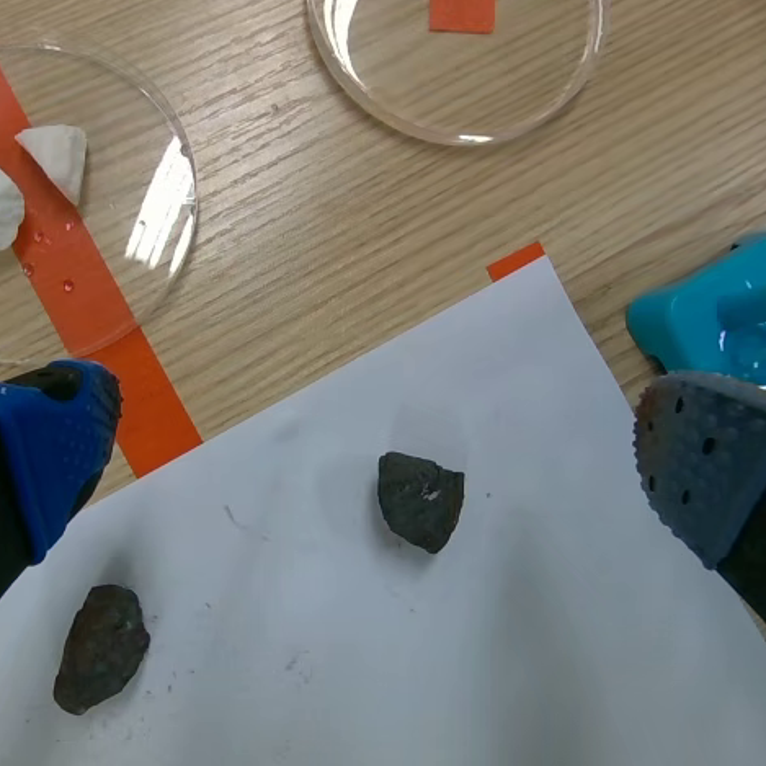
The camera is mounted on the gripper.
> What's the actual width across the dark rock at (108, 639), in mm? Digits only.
19
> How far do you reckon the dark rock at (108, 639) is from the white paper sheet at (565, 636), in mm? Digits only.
124
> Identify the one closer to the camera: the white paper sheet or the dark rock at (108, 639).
dark rock
